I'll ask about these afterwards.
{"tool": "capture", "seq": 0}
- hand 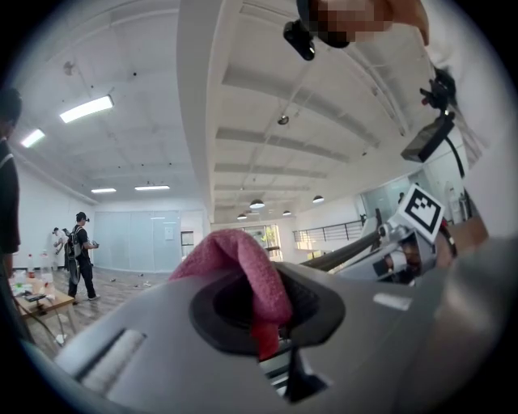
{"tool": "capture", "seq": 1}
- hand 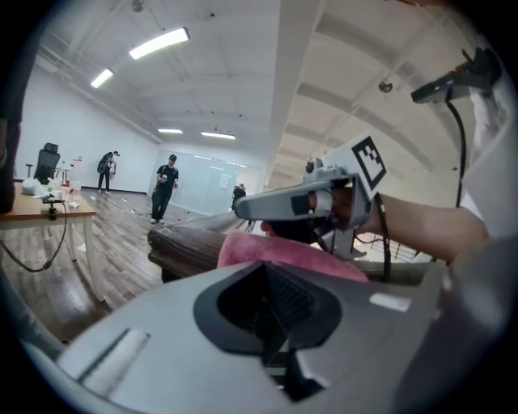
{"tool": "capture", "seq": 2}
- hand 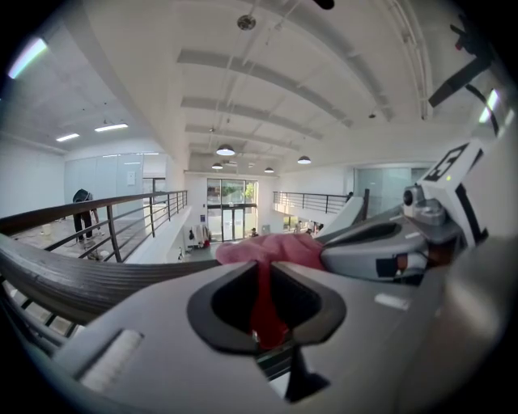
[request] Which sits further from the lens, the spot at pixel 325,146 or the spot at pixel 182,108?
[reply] the spot at pixel 325,146
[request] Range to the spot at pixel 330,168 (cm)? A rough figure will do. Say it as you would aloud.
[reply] five hundred twelve centimetres
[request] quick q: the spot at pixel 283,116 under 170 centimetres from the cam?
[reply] no
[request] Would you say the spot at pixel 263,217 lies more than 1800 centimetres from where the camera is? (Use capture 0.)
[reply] no
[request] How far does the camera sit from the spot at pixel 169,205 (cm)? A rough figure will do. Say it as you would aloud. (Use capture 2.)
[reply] two hundred ninety-two centimetres
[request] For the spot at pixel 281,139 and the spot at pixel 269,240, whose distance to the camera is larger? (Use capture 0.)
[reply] the spot at pixel 269,240
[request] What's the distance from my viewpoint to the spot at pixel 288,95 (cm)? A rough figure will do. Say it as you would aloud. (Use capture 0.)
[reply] one hundred eighty-three centimetres
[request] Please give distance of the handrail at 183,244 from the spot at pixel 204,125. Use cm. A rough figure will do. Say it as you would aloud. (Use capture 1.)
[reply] five hundred seventy-four centimetres
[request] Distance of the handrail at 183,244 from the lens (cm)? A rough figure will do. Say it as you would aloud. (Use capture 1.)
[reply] eleven centimetres
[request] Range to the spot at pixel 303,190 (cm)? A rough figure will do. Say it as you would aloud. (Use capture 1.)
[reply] twelve centimetres
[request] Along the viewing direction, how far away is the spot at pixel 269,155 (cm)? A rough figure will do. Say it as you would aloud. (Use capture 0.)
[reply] three hundred ninety-two centimetres
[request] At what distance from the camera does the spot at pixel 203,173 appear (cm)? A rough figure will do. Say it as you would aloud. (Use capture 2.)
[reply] six hundred twenty-seven centimetres
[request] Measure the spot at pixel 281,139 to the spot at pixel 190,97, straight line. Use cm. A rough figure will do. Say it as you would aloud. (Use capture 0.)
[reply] three hundred thirteen centimetres
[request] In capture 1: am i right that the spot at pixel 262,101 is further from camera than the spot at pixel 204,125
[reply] no
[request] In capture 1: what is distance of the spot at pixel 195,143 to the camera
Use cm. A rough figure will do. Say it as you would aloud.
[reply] four hundred forty-nine centimetres
